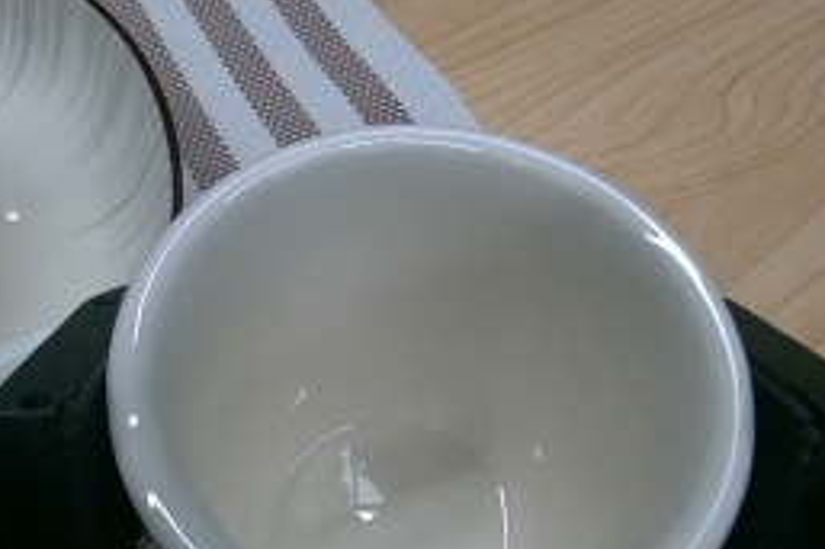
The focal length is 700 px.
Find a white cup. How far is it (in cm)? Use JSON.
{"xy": [431, 396], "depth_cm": 12.1}
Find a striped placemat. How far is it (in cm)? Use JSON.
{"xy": [287, 65], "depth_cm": 19.0}
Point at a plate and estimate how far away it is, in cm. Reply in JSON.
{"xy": [78, 200], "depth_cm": 15.4}
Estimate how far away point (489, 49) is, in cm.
19.5
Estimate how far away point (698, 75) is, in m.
0.192
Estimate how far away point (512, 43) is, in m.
0.196
